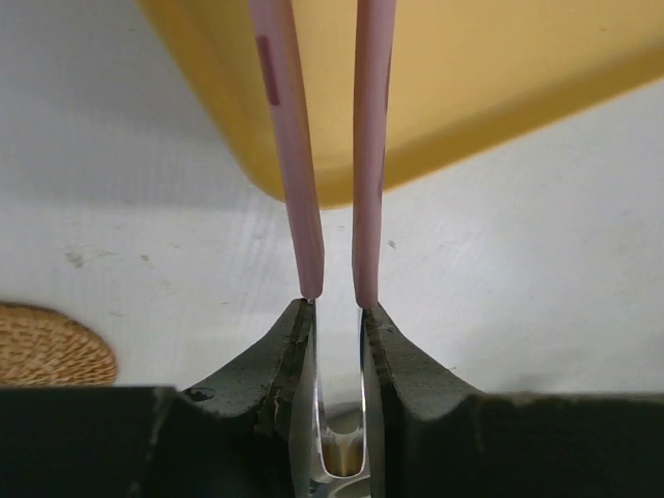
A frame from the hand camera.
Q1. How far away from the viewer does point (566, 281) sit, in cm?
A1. 27.9 centimeters.

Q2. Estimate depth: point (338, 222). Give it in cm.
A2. 19.6 centimeters.

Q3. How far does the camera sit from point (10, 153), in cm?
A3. 14.2 centimeters.

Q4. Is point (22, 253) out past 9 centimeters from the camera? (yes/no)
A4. Yes.

